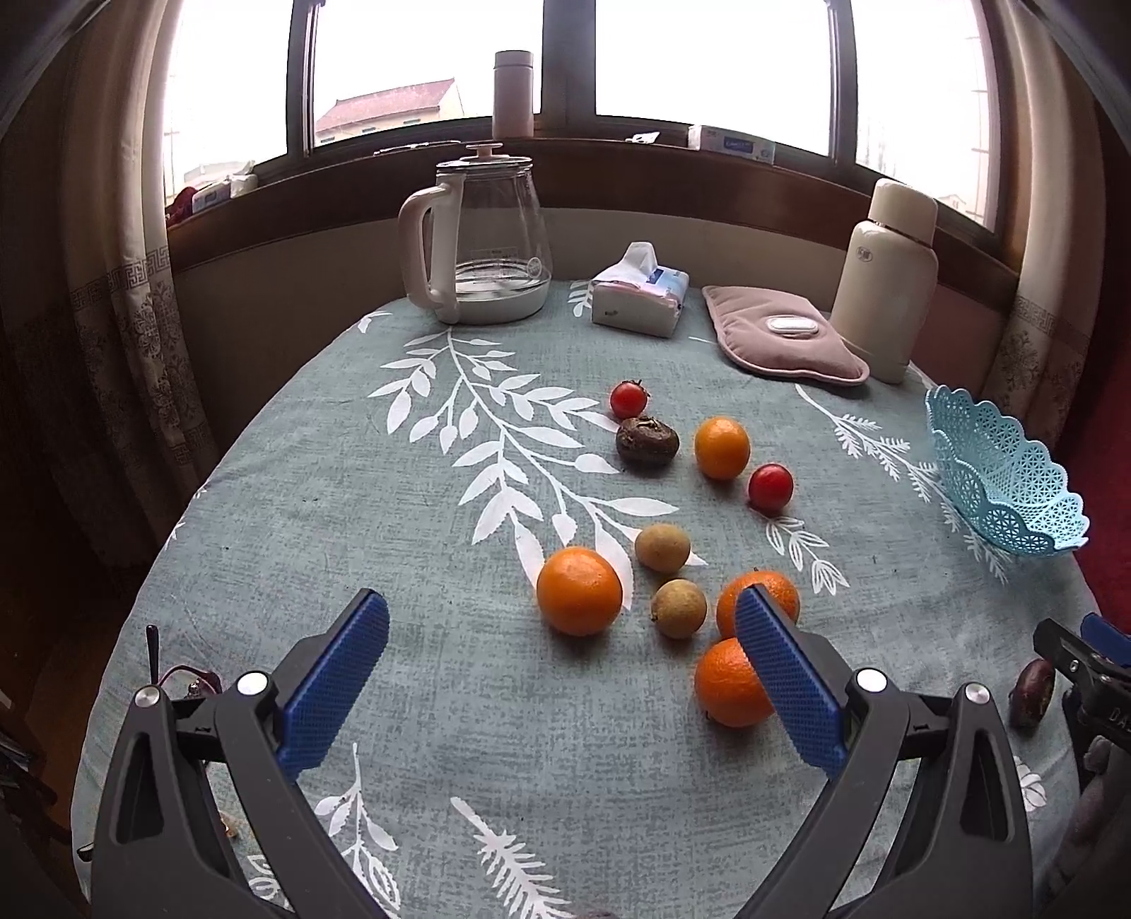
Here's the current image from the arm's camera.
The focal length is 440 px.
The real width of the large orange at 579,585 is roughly 3.8 cm.
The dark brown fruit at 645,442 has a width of 4.1 cm.
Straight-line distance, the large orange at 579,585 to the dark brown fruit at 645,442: 12.7 cm.
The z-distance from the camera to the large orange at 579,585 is 17.6 cm.
